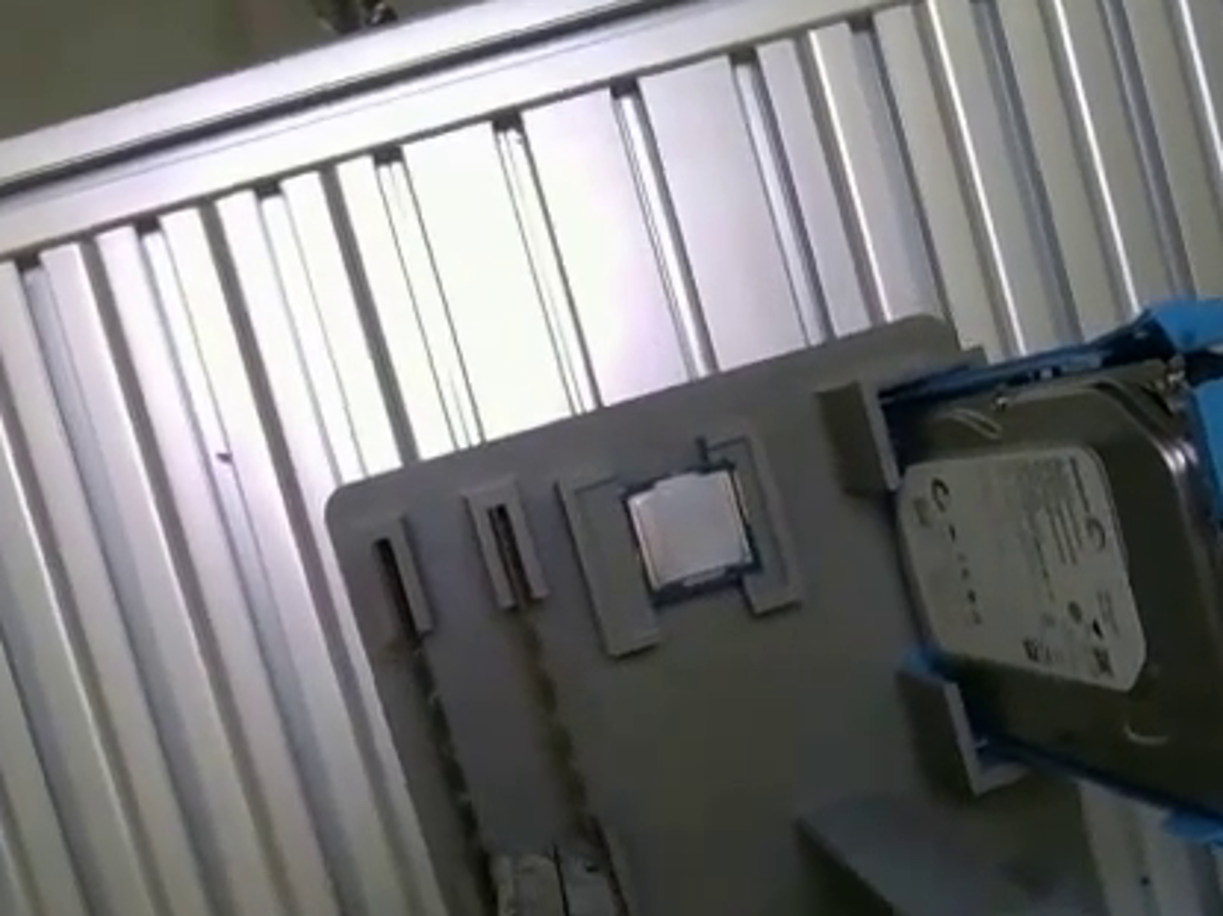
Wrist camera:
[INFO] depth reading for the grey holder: 15 inches
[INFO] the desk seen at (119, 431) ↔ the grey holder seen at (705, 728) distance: 8 inches
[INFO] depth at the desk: 15 inches
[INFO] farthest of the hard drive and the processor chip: the processor chip
